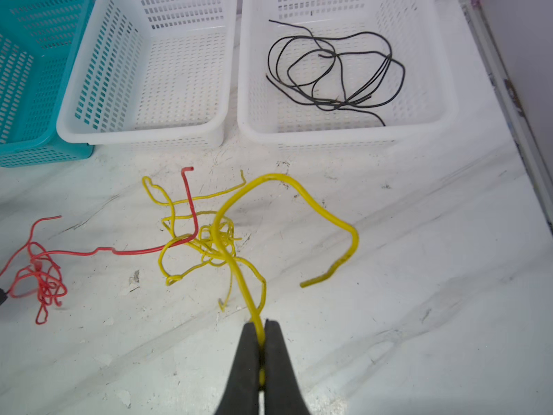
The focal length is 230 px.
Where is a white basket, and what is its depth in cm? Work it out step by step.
Pixel: (344, 135)
Endpoints: (238, 73), (450, 73)
Apparent size = 450 - 238 = 212 px
True size: about 26.4 cm
Distance from the camera = focal length * true size / apparent size = 230 * 26.4 / 212 = 28.6 cm
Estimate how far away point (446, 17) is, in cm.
43.5
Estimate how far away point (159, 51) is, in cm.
50.6
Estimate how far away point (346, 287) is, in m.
0.323
